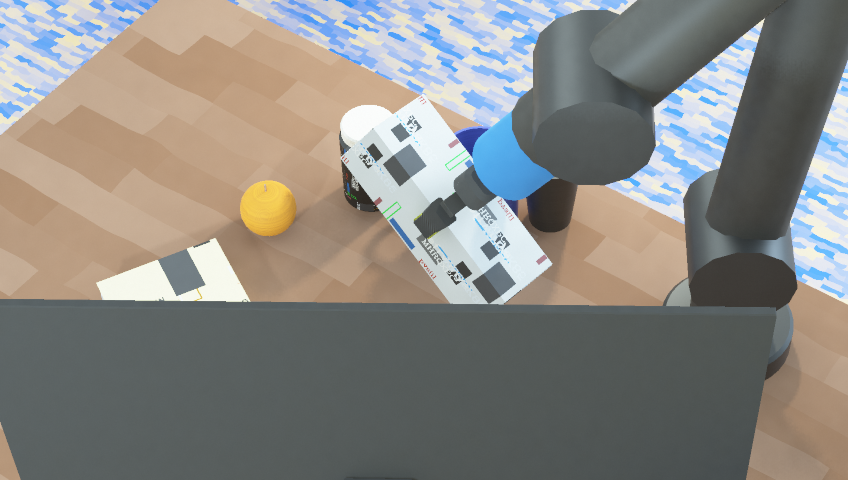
<question>Am I right that pixel (x=566, y=23) is closer to the camera than pixel (x=770, y=368), or not? (yes/no)</question>
<answer>Yes.</answer>
<question>Am I right that pixel (x=639, y=407) is closer to the camera than the box seen at (x=426, y=173), or not? (yes/no)</question>
<answer>Yes.</answer>
<question>Am I right that pixel (x=121, y=72) is closer to the camera than pixel (x=289, y=397), or not? (yes/no)</question>
<answer>No.</answer>
<question>Am I right that pixel (x=721, y=292) is closer to the camera than pixel (x=345, y=194), or not? (yes/no)</question>
<answer>Yes.</answer>
<question>Can you measure pixel (x=289, y=397) to the box seen at (x=426, y=173)?</question>
<answer>Close to 1.3 feet.</answer>
